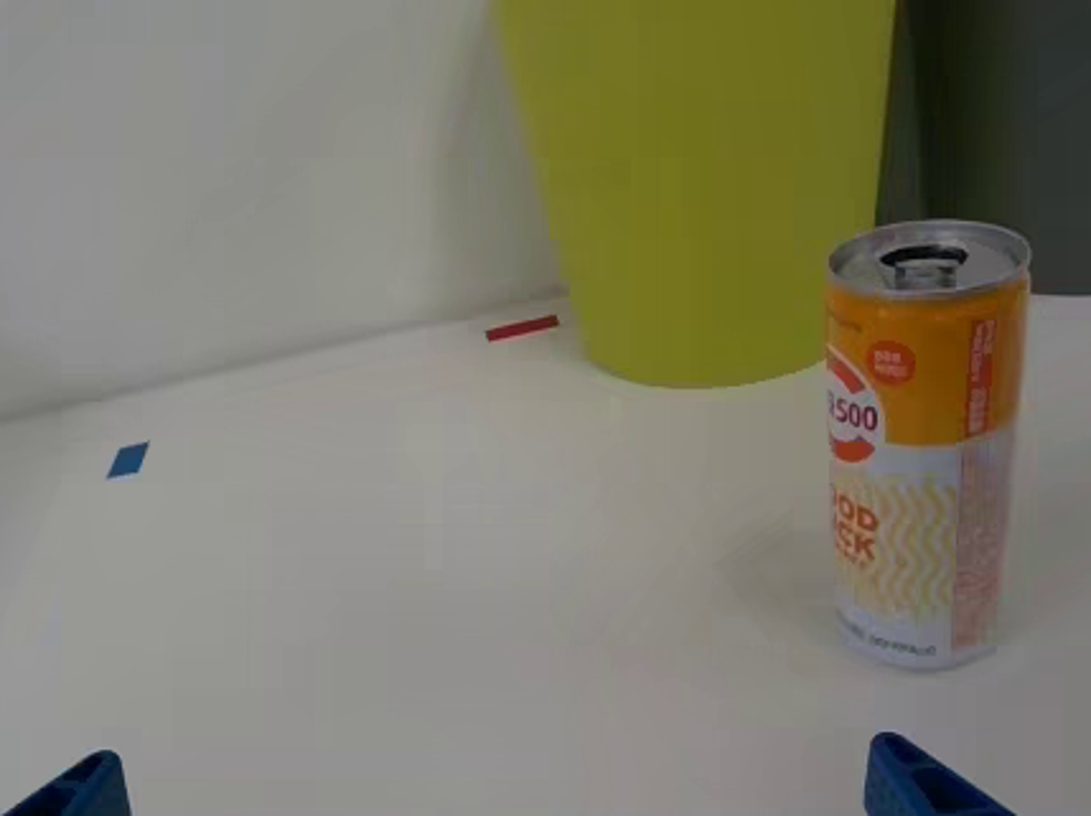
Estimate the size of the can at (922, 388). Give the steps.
Physical span ≈ 13.6 cm
Opposite edges: (906, 663), (932, 219)
Apparent span = √((932 - 906)² + (663 - 219)²) = 445 px
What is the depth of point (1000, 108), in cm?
48.5
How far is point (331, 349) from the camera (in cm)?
65.3
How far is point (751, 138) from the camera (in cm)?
43.3
